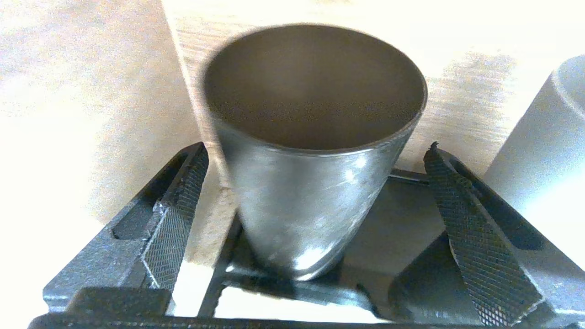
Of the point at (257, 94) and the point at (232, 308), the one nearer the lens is the point at (257, 94).
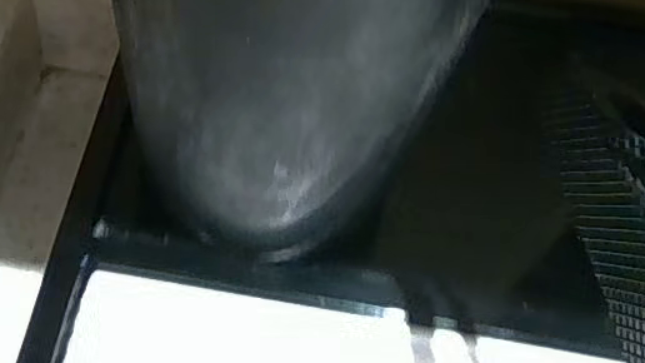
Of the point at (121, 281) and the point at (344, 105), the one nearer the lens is the point at (344, 105).
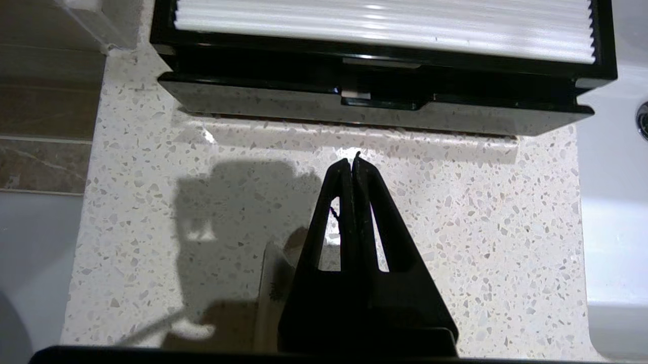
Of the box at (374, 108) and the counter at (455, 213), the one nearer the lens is the box.
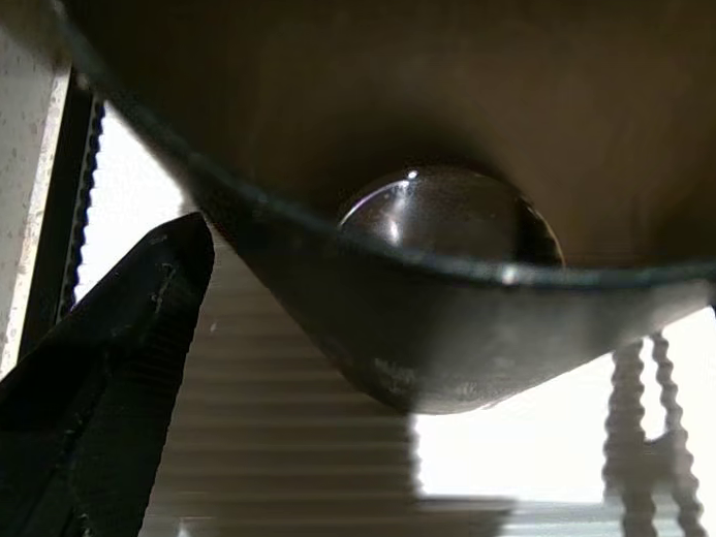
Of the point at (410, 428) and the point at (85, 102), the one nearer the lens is the point at (410, 428).
